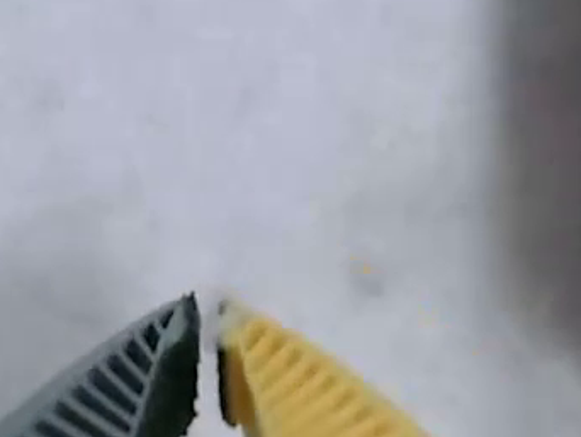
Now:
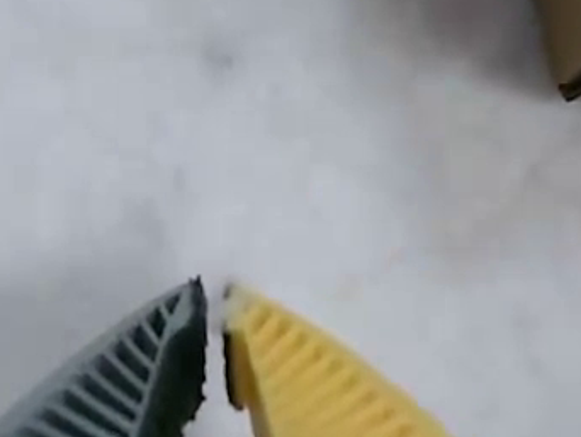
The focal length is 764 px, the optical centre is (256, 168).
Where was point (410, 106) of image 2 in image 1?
[520, 379]
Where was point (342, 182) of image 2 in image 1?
[447, 429]
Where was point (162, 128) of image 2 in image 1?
[301, 328]
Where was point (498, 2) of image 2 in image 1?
out of view
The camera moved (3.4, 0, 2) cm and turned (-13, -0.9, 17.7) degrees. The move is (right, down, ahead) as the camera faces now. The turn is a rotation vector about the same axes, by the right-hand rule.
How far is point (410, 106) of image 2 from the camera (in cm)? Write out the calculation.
Same point in image 1: (520, 379)
Lens distortion: small
Corrected for the turn = (520, 379) rotated by (13, 0.9, -17.7) degrees = (552, 115)
Disparity in x = 552 - 410 = 142 px
Pixels from centre = 552 - 256 = 296 px
Depth = (focal length * move right - pixels from centre * move ahead) / disparity = (764 * 3.4 - 296 * 2) / 142 = (2597.6 - 592) / 142 = 2005.6 / 142 = 14.1 cm
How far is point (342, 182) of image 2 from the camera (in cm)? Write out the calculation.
Same point in image 1: (447, 429)
Lens distortion: small
Corrected for the turn = (447, 429) rotated by (13, 0.9, -17.7) degrees = (494, 181)
Disparity in x = 494 - 342 = 152 px
Pixels from centre = 494 - 256 = 238 px
Depth = (focal length * move right - pixels from centre * move ahead) / disparity = (764 * 3.4 - 238 * 2) / 152 = (2597.6 - 476) / 152 = 2121.6 / 152 = 14.0 cm
